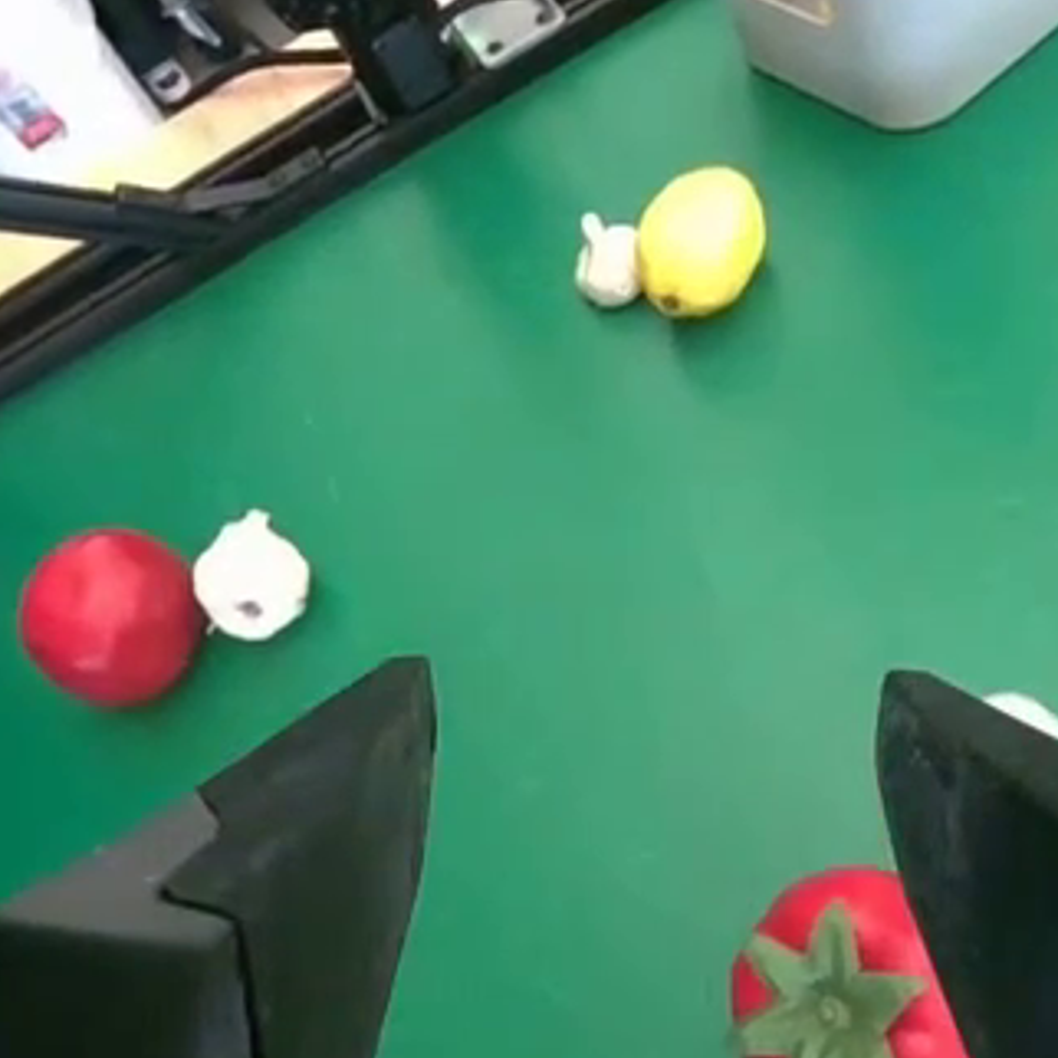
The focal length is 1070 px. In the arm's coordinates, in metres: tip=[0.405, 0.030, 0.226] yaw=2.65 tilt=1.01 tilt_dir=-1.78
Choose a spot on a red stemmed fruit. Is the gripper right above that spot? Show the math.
Red stemmed fruit: pixel (855, 993)
Where the gripper would land: (954, 1027)
Offset right in the image ≈ -0.014 m
Offset up in the image ≈ -0.001 m
Image right, in the arm's axes = (cos(yaw), sin(yaw)) = (cos(2.65), sin(2.65)) = (-0.882, 0.472)
Image up, in the arm's axes = (-sin(yaw), cos(yaw)) = (-0.472, -0.882)
Move = offset right × image right + offset up × image up = -0.014 × (-0.882, 0.472) + (-0.001) × (-0.472, -0.882) = (0.013, -0.006) m
New position = tip + move = (0.405, 0.030) + (0.013, -0.006) = (0.418, 0.024) m
Length of the move = √(0.013² + (-0.006)²) = 0.014 m
Lined up (within 0.02 m)? 0.014 < 0.02, so yes
